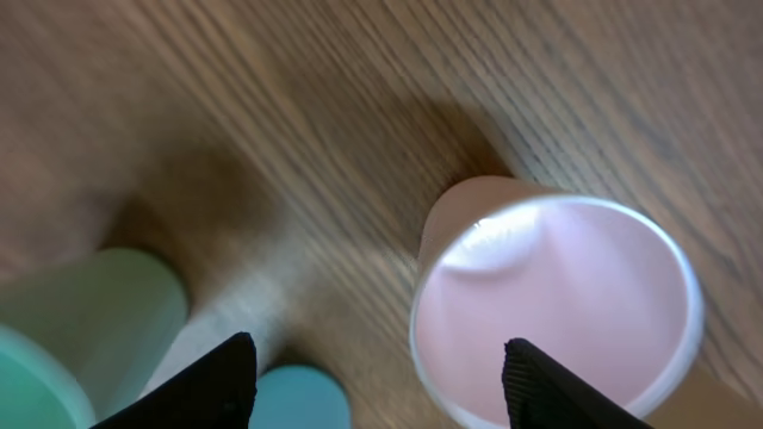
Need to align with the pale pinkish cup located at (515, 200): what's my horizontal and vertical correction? 3 centimetres to the right, then 3 centimetres up
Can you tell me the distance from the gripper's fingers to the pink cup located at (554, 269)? about 11 centimetres
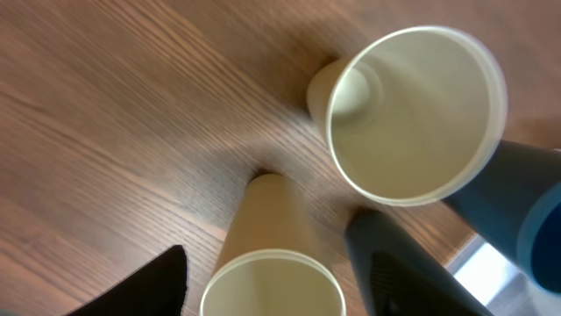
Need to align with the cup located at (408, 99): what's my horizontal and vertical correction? 10 centimetres to the right, then 2 centimetres up
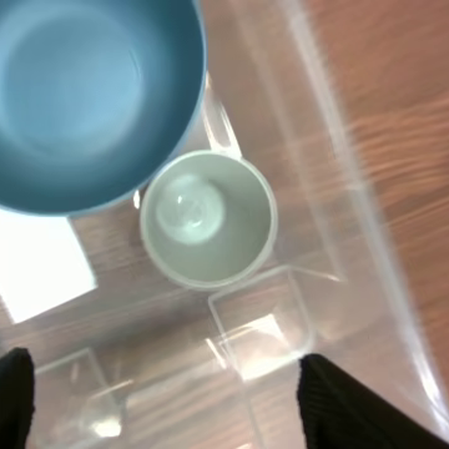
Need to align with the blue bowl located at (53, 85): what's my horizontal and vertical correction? 8 centimetres to the left, then 4 centimetres up
